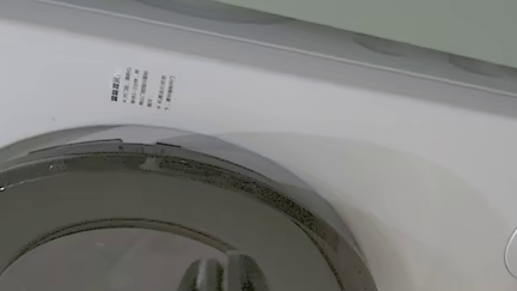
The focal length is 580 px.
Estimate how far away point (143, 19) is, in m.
0.442
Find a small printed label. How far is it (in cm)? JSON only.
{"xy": [141, 90], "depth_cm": 44.5}
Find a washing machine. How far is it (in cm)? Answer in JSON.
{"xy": [24, 132], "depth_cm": 46.6}
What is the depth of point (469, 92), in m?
0.482
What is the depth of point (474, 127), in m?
0.483
